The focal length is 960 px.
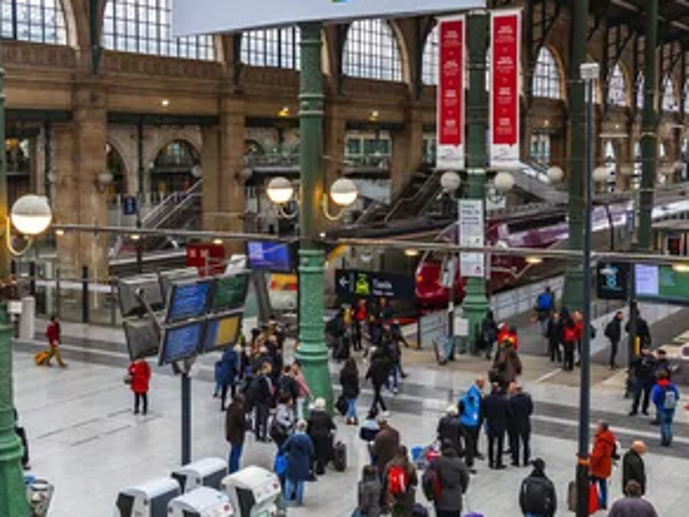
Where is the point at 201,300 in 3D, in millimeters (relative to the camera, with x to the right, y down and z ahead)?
(-1966, 581, 13132)

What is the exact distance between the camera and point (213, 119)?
39087 mm

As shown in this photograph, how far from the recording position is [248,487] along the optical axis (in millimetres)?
10858

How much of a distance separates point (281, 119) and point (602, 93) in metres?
31.7

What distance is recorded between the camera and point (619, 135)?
76899 mm

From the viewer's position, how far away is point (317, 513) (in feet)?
44.7

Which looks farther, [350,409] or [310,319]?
[350,409]

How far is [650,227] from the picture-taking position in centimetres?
3093

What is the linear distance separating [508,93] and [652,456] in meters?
9.78

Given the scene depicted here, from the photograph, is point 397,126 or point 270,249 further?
point 397,126

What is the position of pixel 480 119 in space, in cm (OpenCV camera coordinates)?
(340, -355, 2490)

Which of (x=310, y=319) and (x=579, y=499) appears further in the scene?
(x=310, y=319)

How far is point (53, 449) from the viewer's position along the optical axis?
1622cm

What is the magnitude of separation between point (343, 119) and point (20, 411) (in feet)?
97.1

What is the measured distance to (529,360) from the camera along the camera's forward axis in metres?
25.3

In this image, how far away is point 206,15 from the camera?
13.7m

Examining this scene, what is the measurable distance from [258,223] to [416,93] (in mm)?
10887

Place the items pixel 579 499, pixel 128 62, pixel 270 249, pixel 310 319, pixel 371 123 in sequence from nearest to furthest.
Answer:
pixel 579 499, pixel 310 319, pixel 270 249, pixel 128 62, pixel 371 123

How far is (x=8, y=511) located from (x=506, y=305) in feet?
76.4

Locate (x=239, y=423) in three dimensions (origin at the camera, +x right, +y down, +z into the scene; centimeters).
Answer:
(-160, 249, 1454)

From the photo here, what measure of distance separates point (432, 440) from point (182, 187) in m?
42.8

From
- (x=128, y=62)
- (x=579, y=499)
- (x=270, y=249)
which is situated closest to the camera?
(x=579, y=499)

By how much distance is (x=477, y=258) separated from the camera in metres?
24.3
